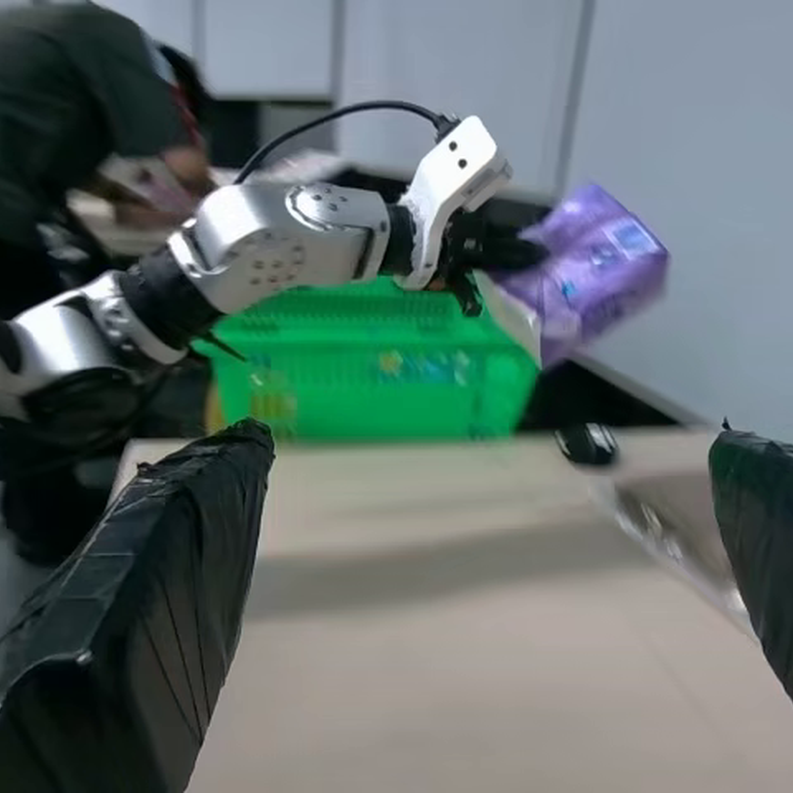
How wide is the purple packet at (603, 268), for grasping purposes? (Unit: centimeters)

11.4 cm

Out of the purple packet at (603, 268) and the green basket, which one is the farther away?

the green basket

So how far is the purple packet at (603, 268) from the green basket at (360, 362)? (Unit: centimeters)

30.2 cm

